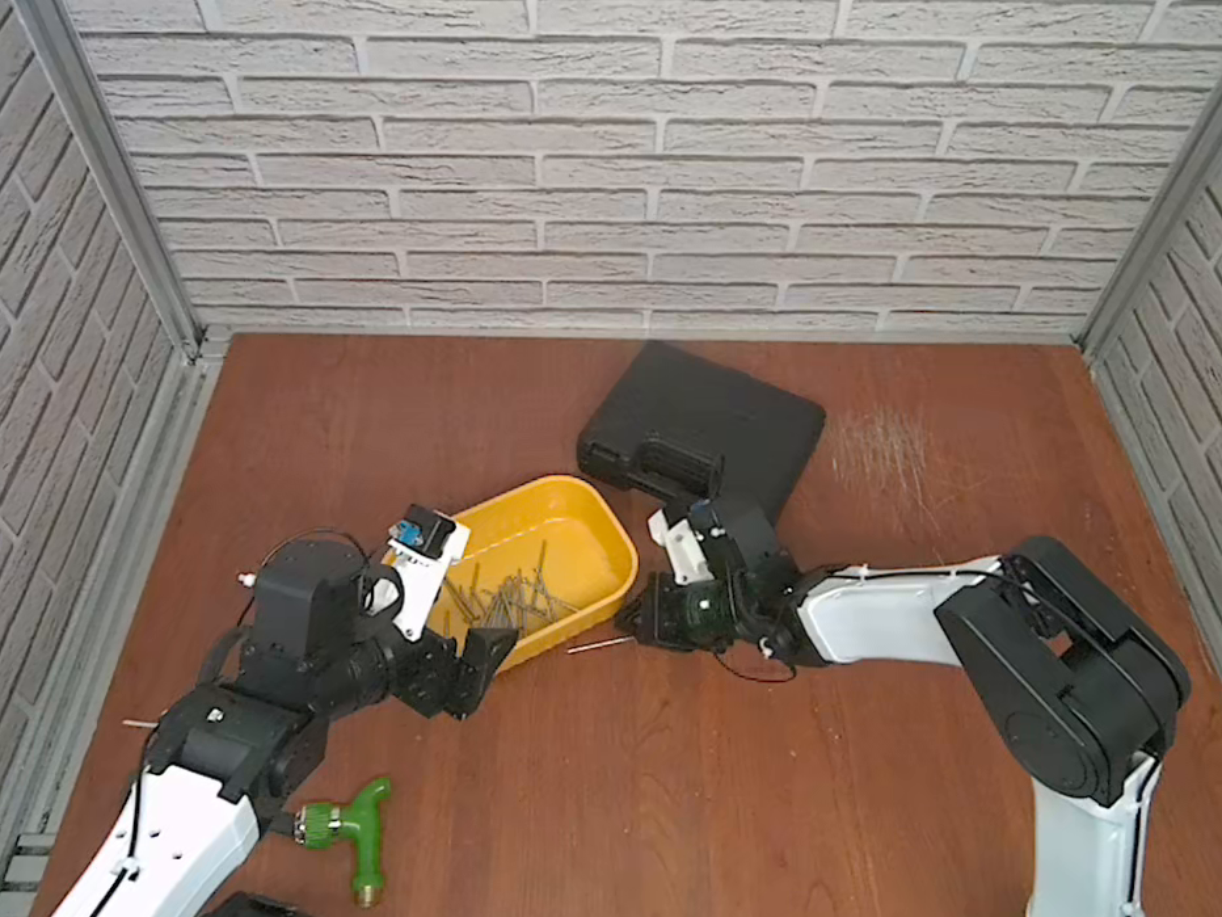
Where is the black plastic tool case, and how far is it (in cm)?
(681, 427), 108.6 cm
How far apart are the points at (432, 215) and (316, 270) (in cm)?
17.8
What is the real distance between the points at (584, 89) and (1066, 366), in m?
0.72
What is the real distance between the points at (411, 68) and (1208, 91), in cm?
83.8
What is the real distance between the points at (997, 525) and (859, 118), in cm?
47.2
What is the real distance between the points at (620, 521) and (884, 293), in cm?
50.3
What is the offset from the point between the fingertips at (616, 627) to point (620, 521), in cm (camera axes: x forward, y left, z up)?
0.6, -0.4, 10.8
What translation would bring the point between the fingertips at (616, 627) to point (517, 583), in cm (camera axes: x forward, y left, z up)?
2.5, 10.4, 4.1
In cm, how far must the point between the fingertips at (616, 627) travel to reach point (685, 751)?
13.8
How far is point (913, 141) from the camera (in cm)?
105.2
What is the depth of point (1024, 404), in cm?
117.3
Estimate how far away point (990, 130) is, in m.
1.04
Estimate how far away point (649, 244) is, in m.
1.17
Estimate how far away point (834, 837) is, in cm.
84.9
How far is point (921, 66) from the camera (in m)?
0.98
